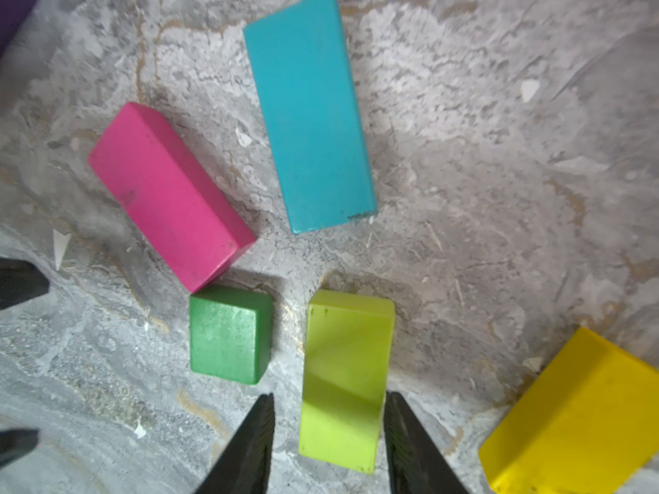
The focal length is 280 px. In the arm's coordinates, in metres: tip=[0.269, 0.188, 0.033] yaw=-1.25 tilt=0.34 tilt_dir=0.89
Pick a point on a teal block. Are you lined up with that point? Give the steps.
Teal block: pixel (295, 41)
Where the gripper would land: (335, 406)
Error right in the image ≈ -0.014 m
Error up in the image ≈ 0.108 m
Image right, in the arm's axes = (cos(yaw), sin(yaw)) = (cos(-1.25), sin(-1.25)) = (0.315, -0.949)
Image up, in the arm's axes = (-sin(yaw), cos(yaw)) = (0.949, 0.315)
Move = error right × image right + error up × image up = -0.014 × (0.315, -0.949) + 0.108 × (0.949, 0.315) = (0.098, 0.047) m
Goal = tip + move = (0.269, 0.188) + (0.098, 0.047) = (0.367, 0.235) m
Length of the move = √(0.098² + 0.047²) = 0.109 m
Lined up (within 0.02 m)? 0.109 ≥ 0.02, so no
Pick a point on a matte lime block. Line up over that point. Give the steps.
Matte lime block: pixel (349, 329)
Where the gripper would land: (335, 406)
Error right in the image ≈ 0.003 m
Error up in the image ≈ 0.026 m
Image right, in the arm's axes = (cos(yaw), sin(yaw)) = (cos(-1.25), sin(-1.25)) = (0.315, -0.949)
Image up, in the arm's axes = (-sin(yaw), cos(yaw)) = (0.949, 0.315)
Move = error right × image right + error up × image up = 0.003 × (0.315, -0.949) + 0.026 × (0.949, 0.315) = (0.026, 0.005) m
Goal = tip + move = (0.269, 0.188) + (0.026, 0.005) = (0.295, 0.193) m
Length of the move = √(0.026² + 0.005²) = 0.026 m
Lined up already (within 0.02 m)? 0.026 ≥ 0.02, so no
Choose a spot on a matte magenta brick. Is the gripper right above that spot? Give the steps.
Matte magenta brick: pixel (144, 162)
Where the gripper would land: (335, 406)
Error right in the image ≈ -0.071 m
Error up in the image ≈ 0.076 m
Image right, in the arm's axes = (cos(yaw), sin(yaw)) = (cos(-1.25), sin(-1.25)) = (0.315, -0.949)
Image up, in the arm's axes = (-sin(yaw), cos(yaw)) = (0.949, 0.315)
Move = error right × image right + error up × image up = -0.071 × (0.315, -0.949) + 0.076 × (0.949, 0.315) = (0.050, 0.091) m
Goal = tip + move = (0.269, 0.188) + (0.050, 0.091) = (0.319, 0.279) m
Length of the move = √(0.050² + 0.091²) = 0.104 m
Lined up (within 0.02 m)? 0.104 ≥ 0.02, so no
